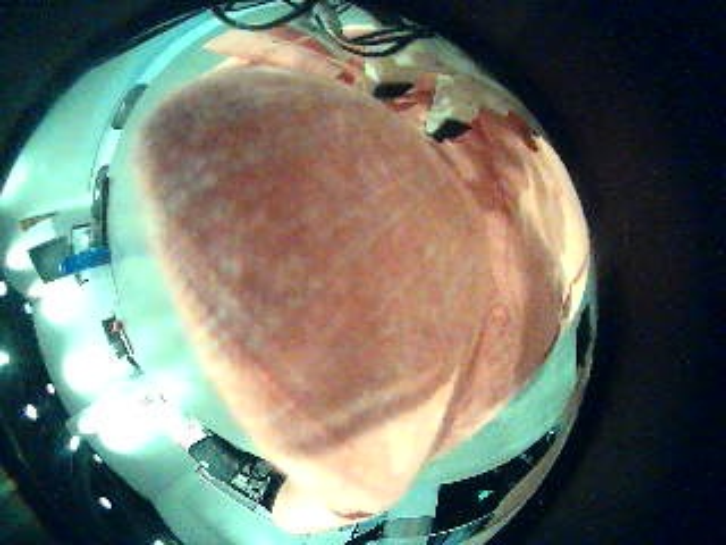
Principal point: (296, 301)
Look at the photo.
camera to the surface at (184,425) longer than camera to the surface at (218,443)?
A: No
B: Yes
B
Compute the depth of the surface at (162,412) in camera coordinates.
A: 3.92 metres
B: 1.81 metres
B
